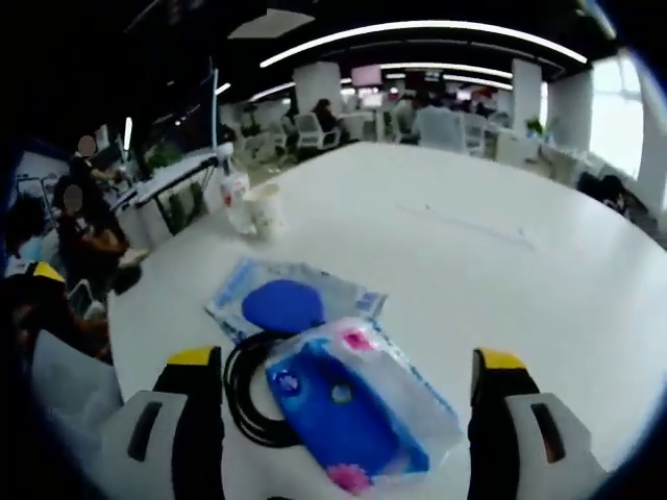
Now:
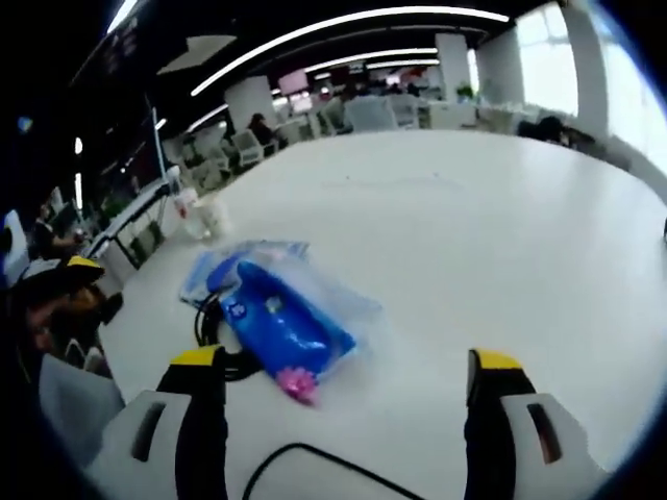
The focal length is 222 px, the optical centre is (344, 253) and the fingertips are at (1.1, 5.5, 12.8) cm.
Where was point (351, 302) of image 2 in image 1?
[438, 419]
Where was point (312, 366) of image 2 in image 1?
[369, 466]
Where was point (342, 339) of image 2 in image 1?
[414, 453]
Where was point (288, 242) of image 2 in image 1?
[357, 286]
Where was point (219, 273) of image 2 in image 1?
[262, 298]
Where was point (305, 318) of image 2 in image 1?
[377, 421]
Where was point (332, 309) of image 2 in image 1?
[415, 424]
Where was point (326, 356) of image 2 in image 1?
[388, 460]
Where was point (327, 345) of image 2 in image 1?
[393, 452]
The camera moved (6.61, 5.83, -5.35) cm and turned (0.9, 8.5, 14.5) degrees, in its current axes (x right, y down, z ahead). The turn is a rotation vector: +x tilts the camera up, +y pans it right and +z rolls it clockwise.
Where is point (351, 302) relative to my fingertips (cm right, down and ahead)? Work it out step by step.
Match in image 1: (438, 419)
Lens distortion: too large to triangulate
Depth by eye ≈ 17.1 cm
Right of the camera = (x - centre x) × depth / focal length = (351 - 344) × 17.1 / 222 = 0.5 cm
Down from the camera = (y - centre y) × depth / focal length = (302 - 253) × 17.1 / 222 = 3.8 cm
Offset = (right, down, depth) - fingertips = (0.5, 3.8, 17.1) - (1.1, 5.5, 12.8) = (-0.6, -1.7, 4.3) cm
Would closing now pinch that exact spot? no
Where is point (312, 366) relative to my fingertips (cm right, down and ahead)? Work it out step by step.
Match in image 1: (369, 466)
Lens distortion: too large to triangulate
Depth by eye ≈ 15.8 cm
Right of the camera ≈ -2.5 cm
Down from the camera ≈ 8.9 cm
Offset = (right, down, depth) - fingertips = (-2.5, 8.9, 15.8) - (1.1, 5.5, 12.8) = (-3.6, 3.4, 3.0) cm
Would closing now pinch that exact spot? no
